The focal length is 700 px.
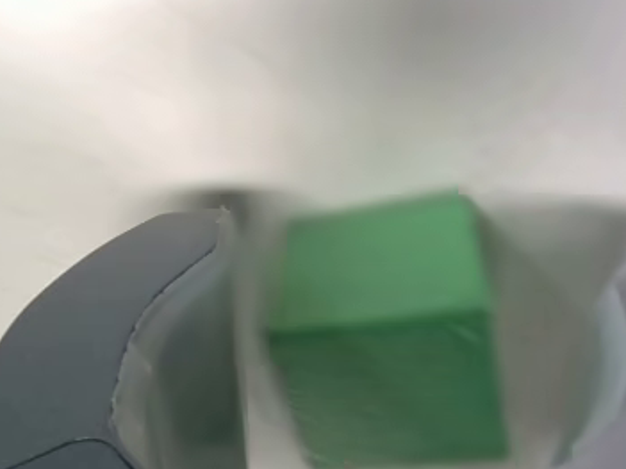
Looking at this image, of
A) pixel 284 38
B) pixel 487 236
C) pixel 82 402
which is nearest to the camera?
pixel 82 402

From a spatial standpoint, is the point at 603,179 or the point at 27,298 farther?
the point at 27,298

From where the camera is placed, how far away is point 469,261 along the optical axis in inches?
5.03

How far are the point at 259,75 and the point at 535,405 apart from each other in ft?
0.349

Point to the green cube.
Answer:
(382,327)

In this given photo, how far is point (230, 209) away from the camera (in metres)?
0.155

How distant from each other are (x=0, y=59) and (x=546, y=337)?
0.446 ft

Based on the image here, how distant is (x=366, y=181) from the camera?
0.149 metres

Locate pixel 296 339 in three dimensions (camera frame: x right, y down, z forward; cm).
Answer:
(-0.3, 1.9, 12.2)

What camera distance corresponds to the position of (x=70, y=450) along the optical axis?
0.229 ft

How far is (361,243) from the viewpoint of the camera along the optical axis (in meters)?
0.140

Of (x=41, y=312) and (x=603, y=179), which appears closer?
(x=41, y=312)

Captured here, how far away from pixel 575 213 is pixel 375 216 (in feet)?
0.133

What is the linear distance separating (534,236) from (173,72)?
0.082m

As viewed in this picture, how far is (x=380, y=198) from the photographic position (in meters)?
0.151

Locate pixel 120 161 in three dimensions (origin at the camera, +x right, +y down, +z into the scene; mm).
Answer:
(-42, -16, 150)

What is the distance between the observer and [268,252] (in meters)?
0.159

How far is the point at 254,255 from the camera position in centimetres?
16.0
